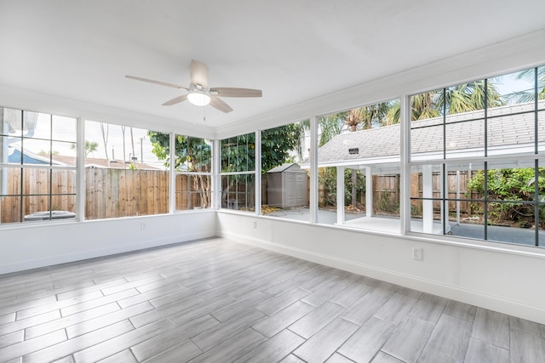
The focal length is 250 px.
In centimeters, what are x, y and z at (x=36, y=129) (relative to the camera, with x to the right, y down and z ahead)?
(-346, -76, 367)

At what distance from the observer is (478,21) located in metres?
1.99

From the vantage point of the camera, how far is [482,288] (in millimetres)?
2422

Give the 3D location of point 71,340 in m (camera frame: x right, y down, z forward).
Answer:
(-1.53, 1.21, 1.91)

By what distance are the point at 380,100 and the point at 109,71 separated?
3.24 m

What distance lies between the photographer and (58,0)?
174cm

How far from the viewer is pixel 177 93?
11.6 feet

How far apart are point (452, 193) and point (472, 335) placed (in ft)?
4.56

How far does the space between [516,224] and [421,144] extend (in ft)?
3.86

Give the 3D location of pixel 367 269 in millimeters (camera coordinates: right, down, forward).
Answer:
(1216, 1134, 3209)

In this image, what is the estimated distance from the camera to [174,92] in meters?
3.47

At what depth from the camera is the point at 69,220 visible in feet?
12.8

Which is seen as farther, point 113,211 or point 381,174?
point 113,211

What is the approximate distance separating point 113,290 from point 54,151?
2.51 meters

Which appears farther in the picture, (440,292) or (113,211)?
(113,211)

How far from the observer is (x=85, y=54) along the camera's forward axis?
2.46 m

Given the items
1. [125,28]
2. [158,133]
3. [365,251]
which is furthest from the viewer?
[158,133]

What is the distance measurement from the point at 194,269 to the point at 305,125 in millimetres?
2770

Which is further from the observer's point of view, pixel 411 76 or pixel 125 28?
pixel 411 76

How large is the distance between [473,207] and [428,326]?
1.35 meters

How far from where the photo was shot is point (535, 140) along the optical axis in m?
2.30

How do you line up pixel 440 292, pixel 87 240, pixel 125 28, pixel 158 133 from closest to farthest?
pixel 125 28, pixel 440 292, pixel 87 240, pixel 158 133

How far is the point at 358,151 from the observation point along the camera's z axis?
3.61 metres
